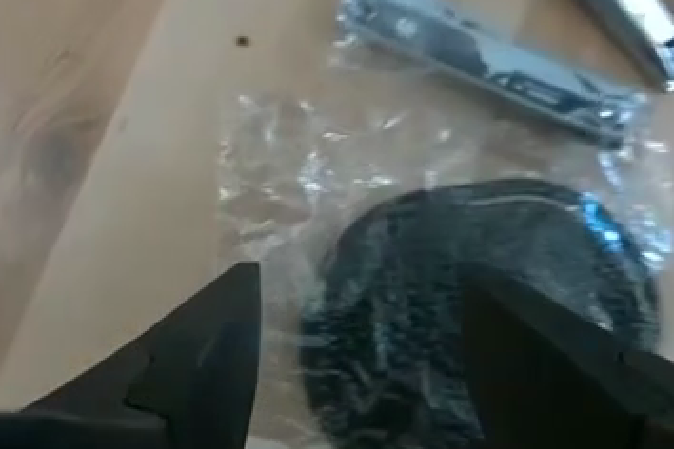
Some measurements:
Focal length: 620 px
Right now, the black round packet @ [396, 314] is 4 centimetres from the gripper tips.
